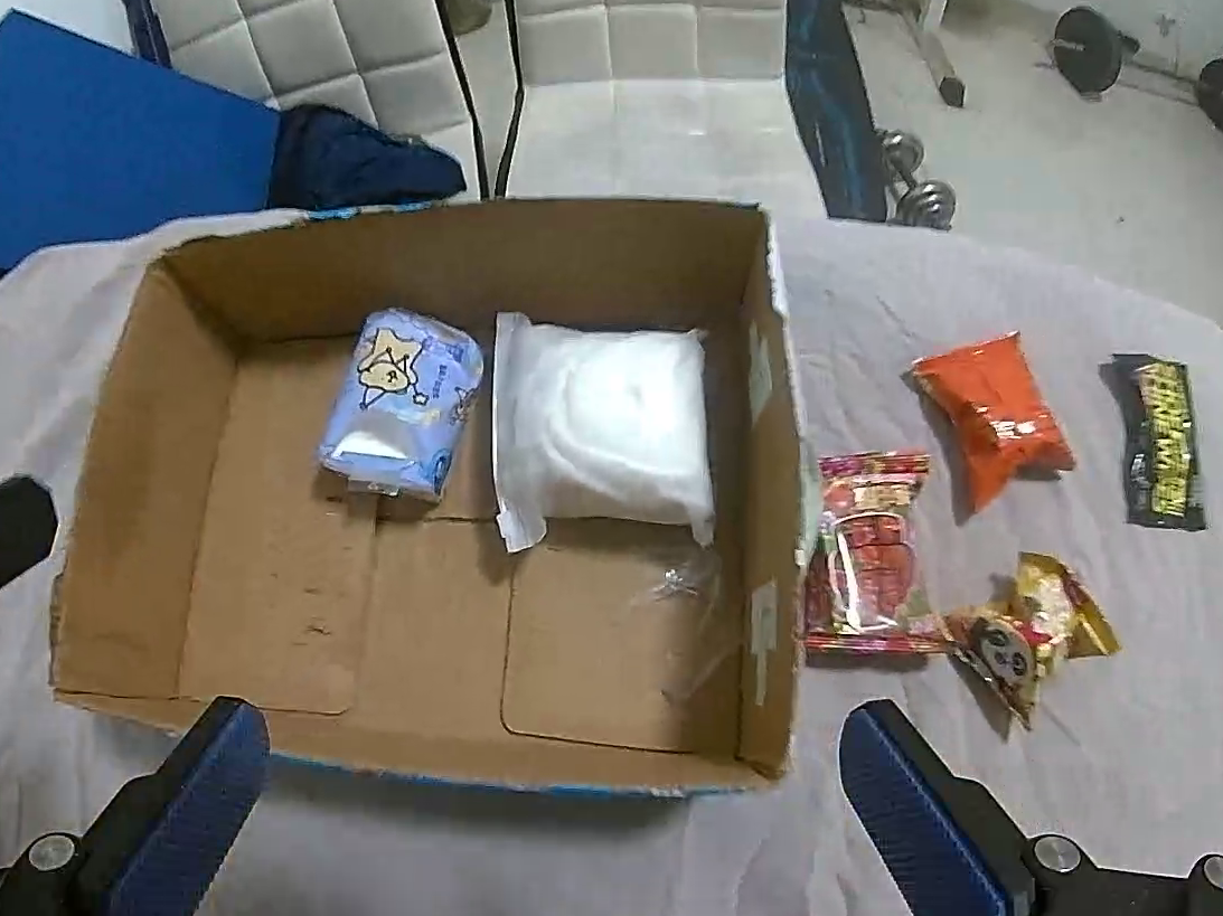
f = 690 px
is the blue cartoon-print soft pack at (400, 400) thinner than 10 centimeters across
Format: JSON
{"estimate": true}
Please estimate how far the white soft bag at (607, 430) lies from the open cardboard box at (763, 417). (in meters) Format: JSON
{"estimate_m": 0.07}
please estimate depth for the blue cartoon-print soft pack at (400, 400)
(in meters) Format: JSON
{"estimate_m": 0.35}
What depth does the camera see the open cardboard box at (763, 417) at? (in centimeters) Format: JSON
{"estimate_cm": 30}
